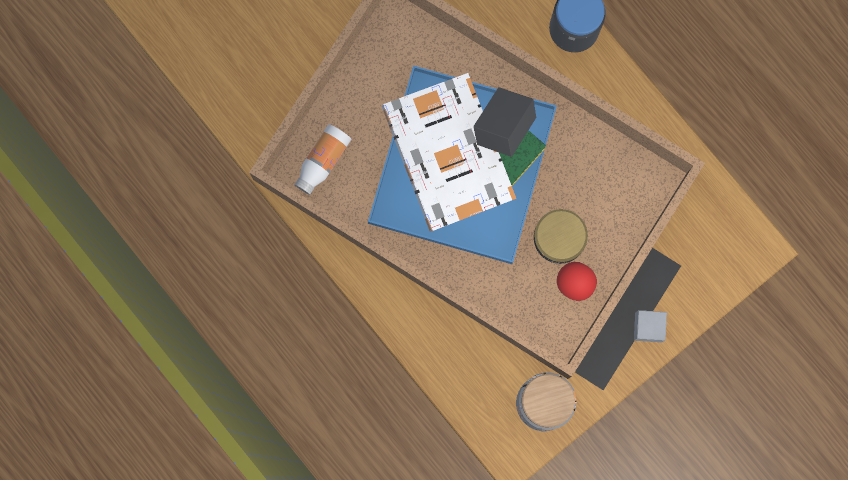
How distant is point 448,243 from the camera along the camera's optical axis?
2872 millimetres

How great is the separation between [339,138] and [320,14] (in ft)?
0.732

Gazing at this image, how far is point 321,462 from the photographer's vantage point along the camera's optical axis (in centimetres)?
364.5

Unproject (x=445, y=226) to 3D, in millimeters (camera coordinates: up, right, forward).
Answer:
(22, 35, 2898)

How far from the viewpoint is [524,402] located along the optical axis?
275.8 cm

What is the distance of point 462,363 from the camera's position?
2.875 m

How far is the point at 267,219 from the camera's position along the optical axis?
3710mm

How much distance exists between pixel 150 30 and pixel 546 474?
4.206 ft

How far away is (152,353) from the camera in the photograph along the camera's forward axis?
2.446 meters

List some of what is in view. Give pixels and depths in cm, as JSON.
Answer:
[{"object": "book", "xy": [447, 152], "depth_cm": 283.3}]

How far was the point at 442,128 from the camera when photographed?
9.296ft

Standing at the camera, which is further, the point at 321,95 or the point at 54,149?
the point at 54,149

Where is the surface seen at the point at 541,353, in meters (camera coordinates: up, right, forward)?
(-0.177, 0.183, 2.803)

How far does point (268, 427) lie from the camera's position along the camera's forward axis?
3.442 metres

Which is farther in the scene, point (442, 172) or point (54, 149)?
point (54, 149)

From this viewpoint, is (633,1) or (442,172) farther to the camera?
(633,1)

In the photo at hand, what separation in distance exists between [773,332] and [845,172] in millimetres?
368

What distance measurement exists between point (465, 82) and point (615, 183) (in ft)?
0.979
